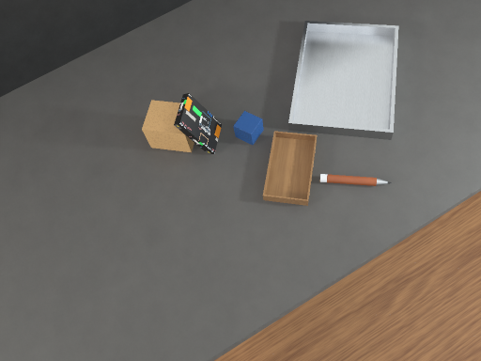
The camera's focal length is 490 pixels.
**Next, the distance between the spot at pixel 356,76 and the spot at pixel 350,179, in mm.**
286

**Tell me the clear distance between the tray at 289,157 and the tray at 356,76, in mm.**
20

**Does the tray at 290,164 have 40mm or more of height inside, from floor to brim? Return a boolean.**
false

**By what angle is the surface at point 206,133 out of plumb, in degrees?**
27

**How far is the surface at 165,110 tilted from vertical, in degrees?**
90

